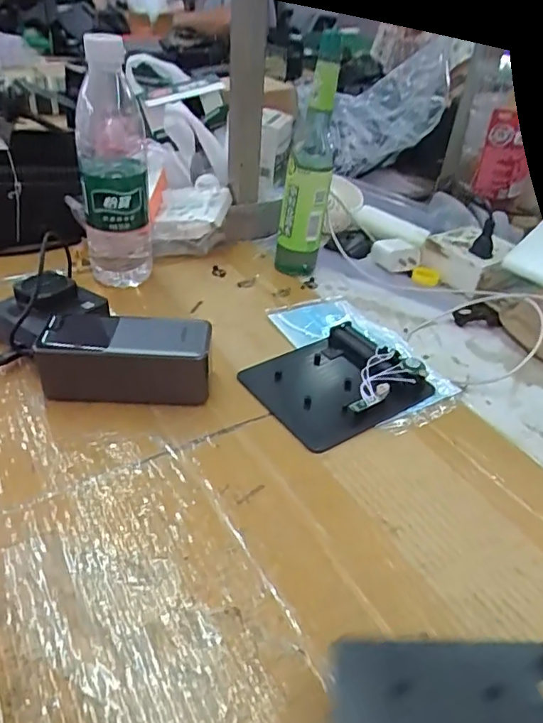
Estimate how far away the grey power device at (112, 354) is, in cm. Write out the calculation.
Edge pixels: (34, 356), (209, 363)
Real span ≈ 13.9 cm
Apparent span = √((209 − 34)² + (363 − 356)²) = 175 px
Focal length ≈ 550 px
Distance = focal length × real span / apparent span = 550 × 13.9 / 175 = 43.7 cm
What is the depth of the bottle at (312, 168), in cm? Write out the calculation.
Edge pixels: (329, 29), (295, 276)
Real span ≈ 26.0 cm
Apparent span = √((329 − 295)² + (276 − 29)²) = 249 px
Distance = focal length × real span / apparent span = 550 × 26.0 / 249 = 57.4 cm
